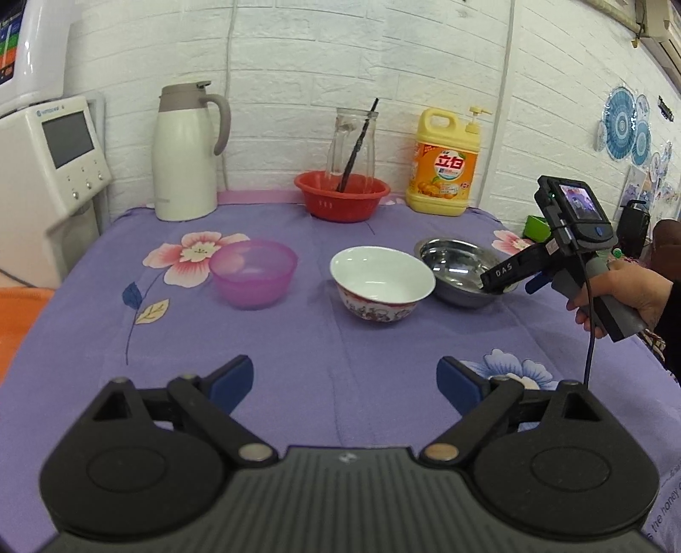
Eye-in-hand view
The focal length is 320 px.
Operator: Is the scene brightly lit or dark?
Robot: Brightly lit
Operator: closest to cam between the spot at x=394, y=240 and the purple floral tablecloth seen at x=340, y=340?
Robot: The purple floral tablecloth seen at x=340, y=340.
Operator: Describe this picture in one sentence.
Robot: A black gripper faces a cloth-covered table with several bowls, a jug, a glass container and a yellow bottle, while a hand on the right holds a device with a small screen.
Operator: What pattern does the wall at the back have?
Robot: A white brick pattern
